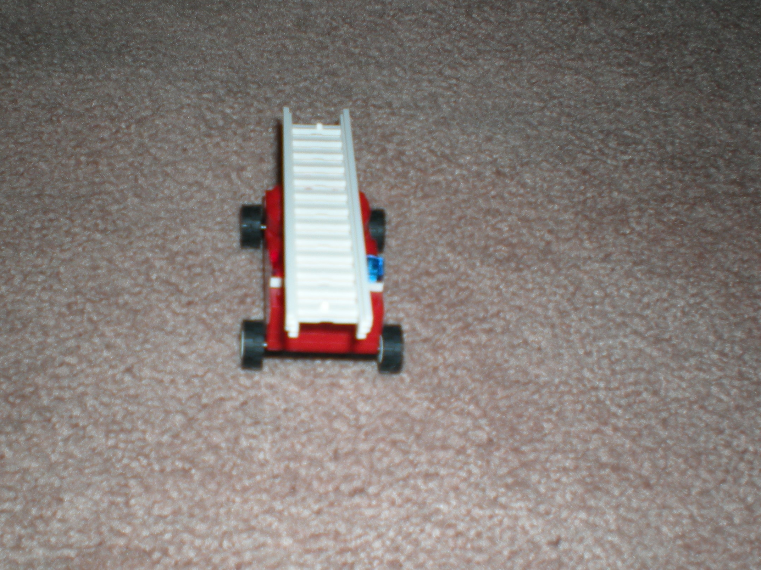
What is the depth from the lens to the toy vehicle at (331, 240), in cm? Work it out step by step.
Edges: (344, 110), (342, 356)
Real size across the line of sight: about 7.4 cm
Size in pixels = sqrt((344 - 342)^2 + (356 - 110)^2) = 246 px
Focal length: about 1190 px
Distance = focal length * real size / size in pixels = 1190 * 7.4 / 246 = 35.8 cm
